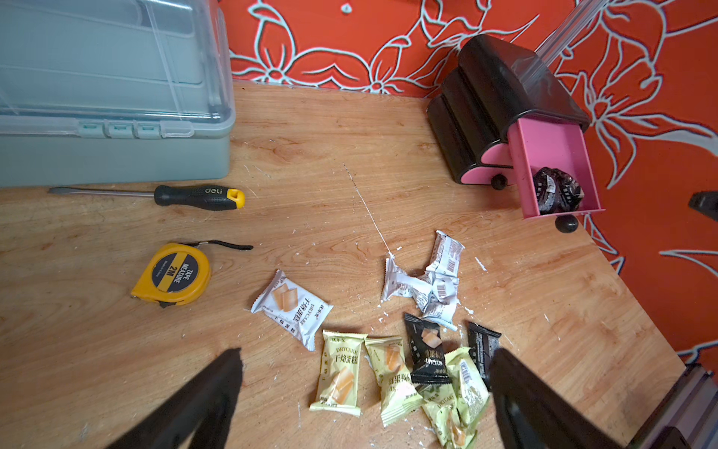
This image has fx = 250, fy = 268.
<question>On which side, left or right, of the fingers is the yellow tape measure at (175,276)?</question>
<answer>Left.</answer>
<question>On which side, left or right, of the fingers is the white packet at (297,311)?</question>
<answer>Left.</answer>
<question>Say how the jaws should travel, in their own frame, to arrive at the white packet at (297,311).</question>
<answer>75 millimeters left; 136 millimeters down; 153 millimeters forward.</answer>
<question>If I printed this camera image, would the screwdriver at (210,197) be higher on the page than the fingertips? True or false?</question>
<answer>True.</answer>
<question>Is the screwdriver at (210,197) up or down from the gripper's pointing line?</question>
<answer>Down.</answer>
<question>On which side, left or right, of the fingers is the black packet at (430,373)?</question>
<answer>Right.</answer>
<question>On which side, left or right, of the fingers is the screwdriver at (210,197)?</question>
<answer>Left.</answer>
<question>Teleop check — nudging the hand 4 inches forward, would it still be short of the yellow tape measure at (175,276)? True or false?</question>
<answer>True.</answer>
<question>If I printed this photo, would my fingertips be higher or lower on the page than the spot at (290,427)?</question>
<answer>Higher.</answer>
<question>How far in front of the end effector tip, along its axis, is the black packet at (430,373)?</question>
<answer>About 125 millimeters.</answer>
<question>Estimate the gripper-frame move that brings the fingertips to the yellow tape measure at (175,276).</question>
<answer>198 millimeters left; 85 millimeters down; 149 millimeters forward.</answer>
